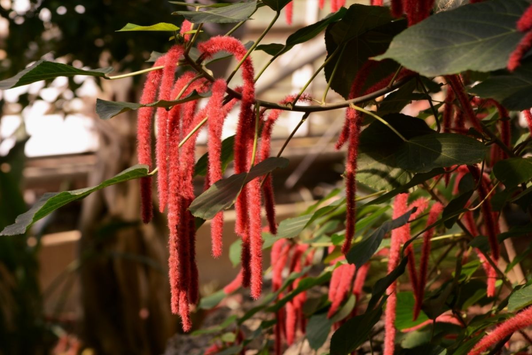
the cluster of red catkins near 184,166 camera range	1.33 meters
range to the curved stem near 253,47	1.36 meters
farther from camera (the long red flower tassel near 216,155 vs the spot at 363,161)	the spot at 363,161
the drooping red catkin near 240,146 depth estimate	1.33 meters
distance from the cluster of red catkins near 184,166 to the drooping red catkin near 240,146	0.08 meters
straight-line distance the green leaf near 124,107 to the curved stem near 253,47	0.20 meters
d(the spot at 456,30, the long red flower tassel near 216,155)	0.36 meters
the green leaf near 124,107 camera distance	1.31 meters
